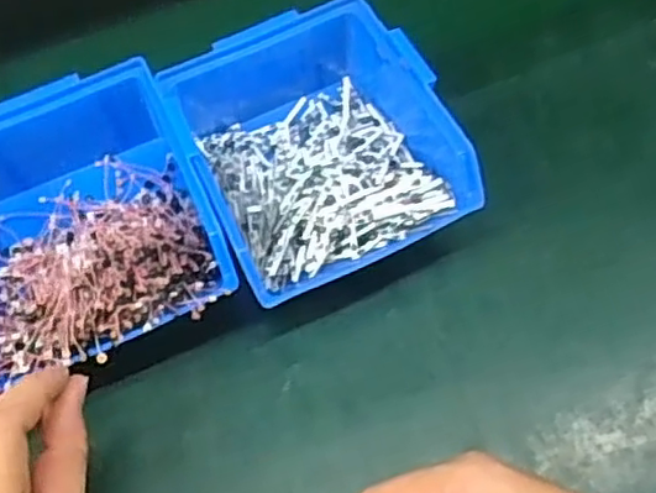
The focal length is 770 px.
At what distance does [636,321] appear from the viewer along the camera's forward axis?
0.388 metres

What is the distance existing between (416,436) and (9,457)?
0.182 metres

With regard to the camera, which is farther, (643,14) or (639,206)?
(643,14)

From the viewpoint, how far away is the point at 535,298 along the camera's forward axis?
394mm

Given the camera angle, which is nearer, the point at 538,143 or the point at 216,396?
the point at 216,396

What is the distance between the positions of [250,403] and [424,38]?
25.7 cm

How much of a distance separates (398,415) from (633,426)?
10.6 cm

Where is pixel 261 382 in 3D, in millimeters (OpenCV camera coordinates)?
(-33, 67, 382)

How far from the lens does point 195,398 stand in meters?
0.380

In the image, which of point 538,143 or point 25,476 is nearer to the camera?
point 25,476

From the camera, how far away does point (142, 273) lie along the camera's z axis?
0.362 meters

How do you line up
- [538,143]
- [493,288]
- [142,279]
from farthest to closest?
1. [538,143]
2. [493,288]
3. [142,279]

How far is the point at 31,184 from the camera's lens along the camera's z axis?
42.4 cm

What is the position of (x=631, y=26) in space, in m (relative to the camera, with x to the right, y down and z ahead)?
(0.184, -0.134, 0.469)

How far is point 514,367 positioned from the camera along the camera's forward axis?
1.240ft

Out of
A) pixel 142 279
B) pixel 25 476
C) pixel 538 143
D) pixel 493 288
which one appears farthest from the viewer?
pixel 538 143

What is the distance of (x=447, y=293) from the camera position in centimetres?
39.6

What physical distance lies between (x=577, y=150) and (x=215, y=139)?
0.670ft

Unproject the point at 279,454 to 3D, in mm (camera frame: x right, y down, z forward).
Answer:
(-23, 97, 367)

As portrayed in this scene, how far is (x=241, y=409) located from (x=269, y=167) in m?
0.129

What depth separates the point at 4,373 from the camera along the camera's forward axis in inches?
13.24

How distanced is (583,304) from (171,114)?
0.740 feet

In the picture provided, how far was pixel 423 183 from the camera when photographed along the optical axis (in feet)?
1.284
